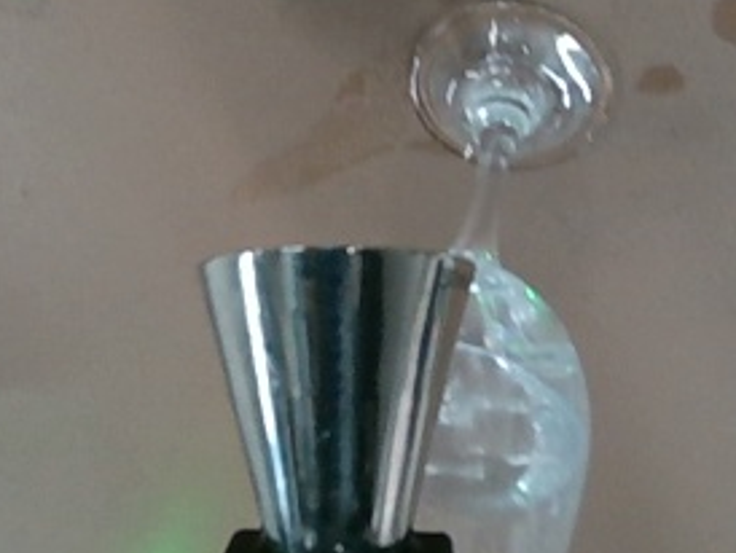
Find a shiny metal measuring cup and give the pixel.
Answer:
[331,390]

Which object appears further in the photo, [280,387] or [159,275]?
[159,275]

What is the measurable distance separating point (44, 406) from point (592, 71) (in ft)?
1.24

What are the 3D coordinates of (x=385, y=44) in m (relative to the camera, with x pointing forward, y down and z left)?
(0.352, -0.079, -0.006)

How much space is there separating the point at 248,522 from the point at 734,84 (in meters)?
0.41

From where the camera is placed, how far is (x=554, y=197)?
1.265 feet

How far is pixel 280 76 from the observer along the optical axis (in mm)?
373

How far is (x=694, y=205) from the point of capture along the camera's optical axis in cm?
37.3

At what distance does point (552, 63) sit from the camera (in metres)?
0.34

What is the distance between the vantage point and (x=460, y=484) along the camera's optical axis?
0.797ft

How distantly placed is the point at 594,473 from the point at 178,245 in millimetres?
230

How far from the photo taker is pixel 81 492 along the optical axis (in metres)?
0.65

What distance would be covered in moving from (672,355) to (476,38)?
0.17 meters

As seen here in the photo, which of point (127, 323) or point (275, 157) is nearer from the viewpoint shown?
point (275, 157)

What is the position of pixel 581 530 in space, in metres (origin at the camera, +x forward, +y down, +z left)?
(0.553, 0.134, -0.113)

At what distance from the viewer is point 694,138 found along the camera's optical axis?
351mm

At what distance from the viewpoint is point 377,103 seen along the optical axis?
1.221ft

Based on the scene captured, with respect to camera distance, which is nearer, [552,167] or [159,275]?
[552,167]
